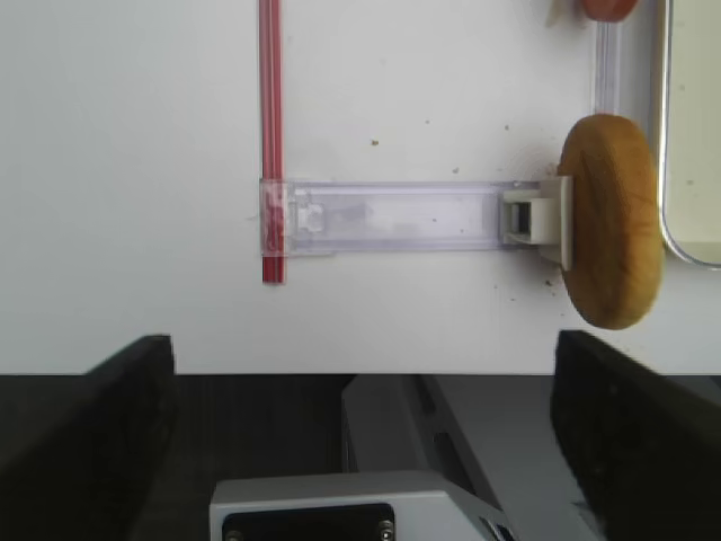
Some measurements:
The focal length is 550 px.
distance camera the point at (9,89)
Answer in inches.
About 10.5 inches.
Is the point at (576,393) less than 5.8 inches from the camera?
Yes.
Let me check the distance from the point at (320,231) to the point at (285,418). Answer in inches.
About 21.4 inches.
How far off is the point at (320,231) from whoever took this picture? Answer in inches.
About 11.0 inches.
The point at (545,296) is how far from the camera? Answer in inches.
About 11.3 inches.
I want the one farther from the camera, the point at (673,207) or the point at (285,418).
The point at (285,418).
Can you measure the point at (544,327) to the point at (545,296)? Answer in inches.
About 0.6 inches.
Checking: how far is the point at (544,327) from my camera right now? Answer in inches.
About 11.3 inches.
